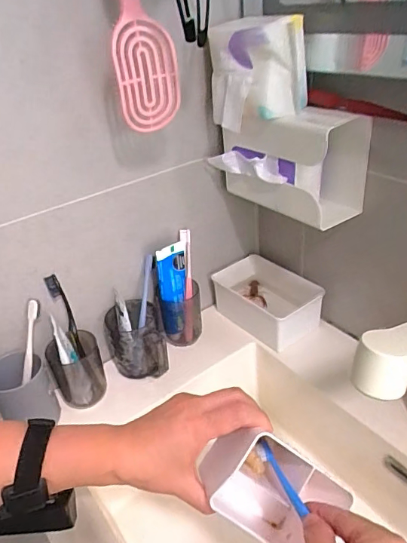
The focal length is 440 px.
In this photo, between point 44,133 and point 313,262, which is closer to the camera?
point 44,133

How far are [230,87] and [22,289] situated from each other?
1.238 feet

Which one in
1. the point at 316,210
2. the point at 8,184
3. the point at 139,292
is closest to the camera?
the point at 8,184

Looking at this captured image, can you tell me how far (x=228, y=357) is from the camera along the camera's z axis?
0.707 meters

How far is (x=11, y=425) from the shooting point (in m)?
0.384

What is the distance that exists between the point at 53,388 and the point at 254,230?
431 mm

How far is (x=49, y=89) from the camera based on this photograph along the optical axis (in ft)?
1.672

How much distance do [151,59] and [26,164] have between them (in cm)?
19.0

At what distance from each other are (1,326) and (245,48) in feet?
1.530

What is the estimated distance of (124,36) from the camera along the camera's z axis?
0.453m

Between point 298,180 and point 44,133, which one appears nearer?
point 44,133

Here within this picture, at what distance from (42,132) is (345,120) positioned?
1.186 ft

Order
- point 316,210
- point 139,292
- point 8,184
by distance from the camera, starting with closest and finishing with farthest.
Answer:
1. point 8,184
2. point 316,210
3. point 139,292

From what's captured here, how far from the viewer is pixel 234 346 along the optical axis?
28.24 inches

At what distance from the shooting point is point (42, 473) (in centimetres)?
36.5

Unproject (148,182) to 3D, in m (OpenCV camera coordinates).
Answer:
(-0.080, -0.128, 0.631)

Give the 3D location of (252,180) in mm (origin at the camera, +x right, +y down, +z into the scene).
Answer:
(72, -134, 642)

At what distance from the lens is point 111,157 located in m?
0.579

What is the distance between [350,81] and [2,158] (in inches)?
17.01

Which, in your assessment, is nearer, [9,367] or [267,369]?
[9,367]

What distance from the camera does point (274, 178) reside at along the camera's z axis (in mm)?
605

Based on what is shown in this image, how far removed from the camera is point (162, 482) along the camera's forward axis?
385 mm

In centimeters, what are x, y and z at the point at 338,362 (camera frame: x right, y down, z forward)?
(20.9, 14.0, 67.2)
